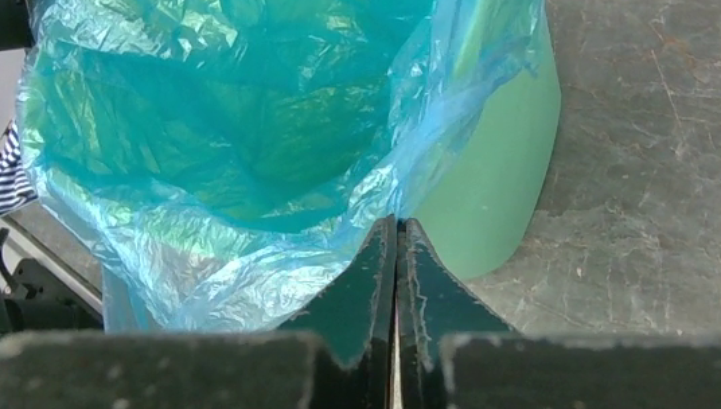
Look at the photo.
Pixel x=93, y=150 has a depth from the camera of 277 mm.
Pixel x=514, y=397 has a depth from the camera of 31 mm.
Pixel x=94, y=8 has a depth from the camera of 276 mm.
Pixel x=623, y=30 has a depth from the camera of 417 mm.
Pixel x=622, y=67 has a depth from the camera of 413 mm.
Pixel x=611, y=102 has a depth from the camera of 412 mm.
